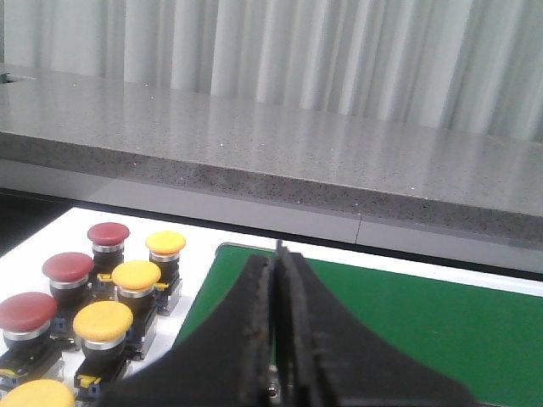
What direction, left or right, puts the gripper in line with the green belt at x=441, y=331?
right
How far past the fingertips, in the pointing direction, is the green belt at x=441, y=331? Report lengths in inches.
approx. 7 inches
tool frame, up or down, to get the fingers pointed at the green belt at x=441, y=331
down
